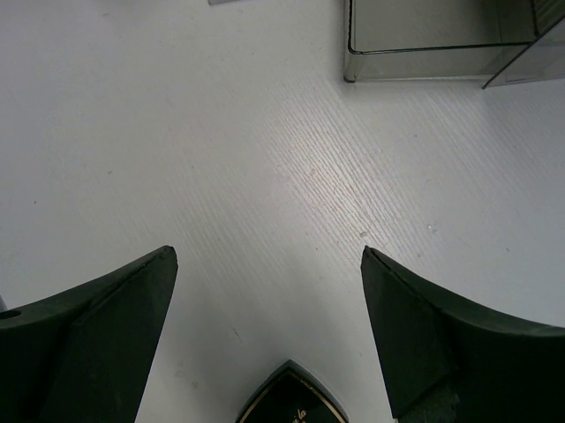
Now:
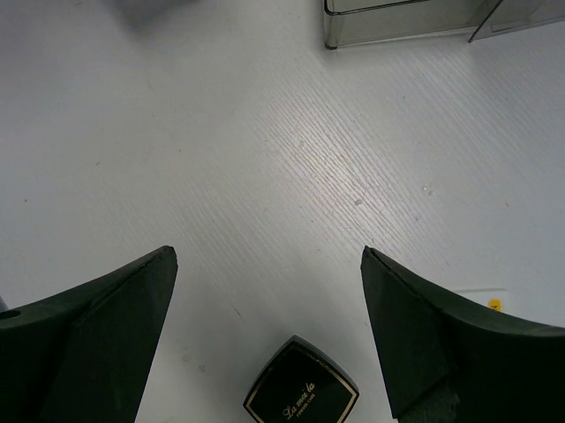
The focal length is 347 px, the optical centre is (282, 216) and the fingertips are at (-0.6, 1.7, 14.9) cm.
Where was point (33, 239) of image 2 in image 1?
[38, 242]
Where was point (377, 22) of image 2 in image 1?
[396, 63]
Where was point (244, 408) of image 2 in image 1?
out of view
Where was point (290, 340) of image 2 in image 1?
[286, 365]
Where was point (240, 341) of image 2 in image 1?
[236, 361]
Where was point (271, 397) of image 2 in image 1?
[263, 419]
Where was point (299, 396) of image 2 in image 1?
[290, 422]
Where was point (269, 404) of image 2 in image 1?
out of view
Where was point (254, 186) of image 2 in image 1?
[263, 209]
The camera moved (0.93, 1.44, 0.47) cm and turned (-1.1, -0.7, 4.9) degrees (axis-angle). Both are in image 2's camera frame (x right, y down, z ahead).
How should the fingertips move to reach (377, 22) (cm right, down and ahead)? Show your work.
Match in image 1: (396, 63)
Lens distortion: small
Corrected for the turn = (396, 63) rotated by (1.1, 0.7, -4.9) degrees = (388, 45)
Parallax in y = 45 - 22 = 23 px
Pixels from centre = 45 - 216 = -171 px
Depth = (focal length * move down - pixels from centre * move ahead) / parallax = (347 * 1.44 - (-171) * 0.47) / 23 = (499.68 - (-80.37)) / 23 = 580.05 / 23 = 25.2 cm
Right of the camera: about 7.0 cm
Down from the camera: about -14.3 cm
From the fingertips = (right, down, depth) - fingertips = (7.0, -14.3, 25.2) - (-0.6, 1.7, 14.9) = (7.6, -16.0, 10.3) cm
Between the fingers? no
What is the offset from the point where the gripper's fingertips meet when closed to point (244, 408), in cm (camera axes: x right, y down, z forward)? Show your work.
Match in image 1: out of view, so can't triangulate
Estimated depth: about 25.2 cm
Right of the camera: about -2.8 cm
Down from the camera: about 14.1 cm
From the fingertips = (right, down, depth) - fingertips = (-2.8, 14.1, 25.2) - (-0.6, 1.7, 14.9) = (-2.2, 12.4, 10.3) cm
Between the fingers? no
